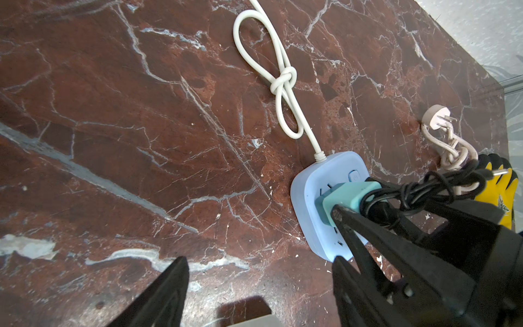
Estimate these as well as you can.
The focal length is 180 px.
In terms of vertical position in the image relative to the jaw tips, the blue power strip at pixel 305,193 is further up.
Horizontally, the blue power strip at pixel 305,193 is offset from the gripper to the right.
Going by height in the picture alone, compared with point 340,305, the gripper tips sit higher.
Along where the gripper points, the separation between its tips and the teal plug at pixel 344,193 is 0.07 meters.
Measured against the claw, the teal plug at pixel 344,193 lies right.
